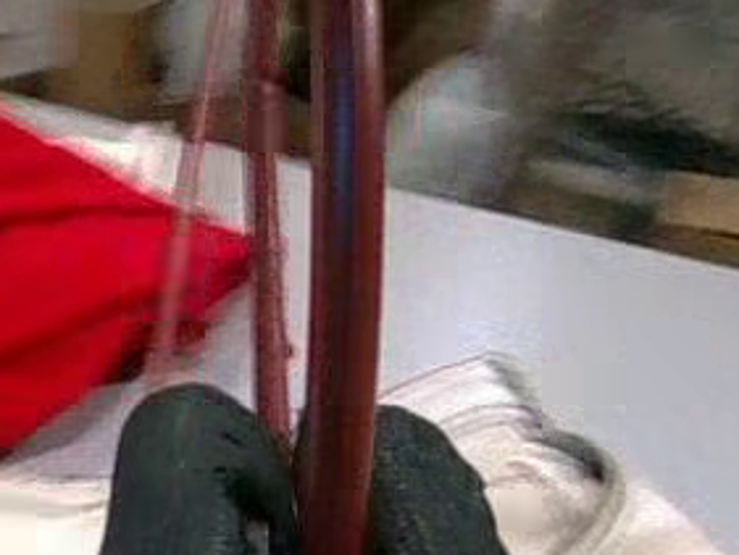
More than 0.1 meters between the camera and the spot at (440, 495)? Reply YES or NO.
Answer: NO
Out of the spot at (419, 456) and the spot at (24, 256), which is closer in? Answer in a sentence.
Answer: It's the spot at (419, 456).
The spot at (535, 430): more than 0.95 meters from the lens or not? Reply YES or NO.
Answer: NO
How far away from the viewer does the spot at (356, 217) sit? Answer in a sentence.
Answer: It's about 0.073 meters away.
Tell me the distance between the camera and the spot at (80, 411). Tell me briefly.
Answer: Close to 0.390 meters.
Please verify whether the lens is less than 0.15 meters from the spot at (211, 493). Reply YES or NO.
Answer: YES
